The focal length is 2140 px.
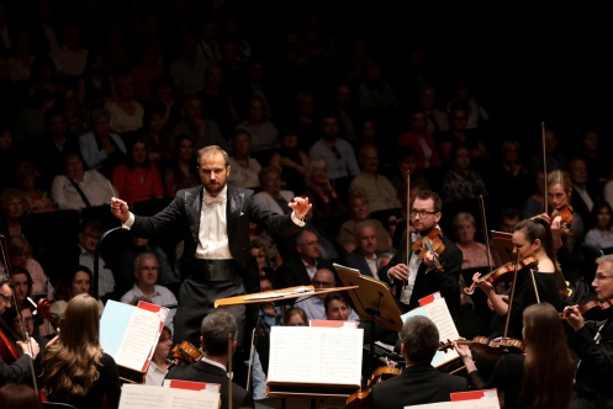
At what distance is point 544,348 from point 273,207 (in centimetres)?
713

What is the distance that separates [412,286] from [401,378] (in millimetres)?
3835

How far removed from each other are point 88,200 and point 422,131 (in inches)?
177

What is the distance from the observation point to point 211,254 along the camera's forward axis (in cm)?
1186

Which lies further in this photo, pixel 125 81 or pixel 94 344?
pixel 125 81

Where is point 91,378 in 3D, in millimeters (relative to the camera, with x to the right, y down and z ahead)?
(-957, 778, 9561)

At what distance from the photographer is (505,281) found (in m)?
11.9

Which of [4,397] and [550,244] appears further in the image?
[550,244]

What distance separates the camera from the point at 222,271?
38.9ft

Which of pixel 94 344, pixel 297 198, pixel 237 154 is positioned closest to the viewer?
pixel 94 344

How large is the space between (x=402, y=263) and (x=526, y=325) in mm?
3691

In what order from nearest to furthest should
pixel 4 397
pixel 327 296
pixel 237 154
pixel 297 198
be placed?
pixel 4 397
pixel 297 198
pixel 327 296
pixel 237 154

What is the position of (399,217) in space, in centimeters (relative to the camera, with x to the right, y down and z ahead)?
(76, 11, 1753)

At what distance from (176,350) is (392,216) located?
301 inches

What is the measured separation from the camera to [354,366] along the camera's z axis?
10.3 m

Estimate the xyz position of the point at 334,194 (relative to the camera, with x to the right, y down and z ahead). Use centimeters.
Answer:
(24, -9, 1774)

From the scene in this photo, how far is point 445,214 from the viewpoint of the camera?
17.9 m

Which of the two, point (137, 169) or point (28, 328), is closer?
point (28, 328)

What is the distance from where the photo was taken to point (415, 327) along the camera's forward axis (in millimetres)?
9324

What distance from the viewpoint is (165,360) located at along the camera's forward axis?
12000 mm

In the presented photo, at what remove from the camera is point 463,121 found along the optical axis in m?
19.9

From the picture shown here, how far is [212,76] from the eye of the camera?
1876cm

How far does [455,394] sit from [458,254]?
4.15 meters
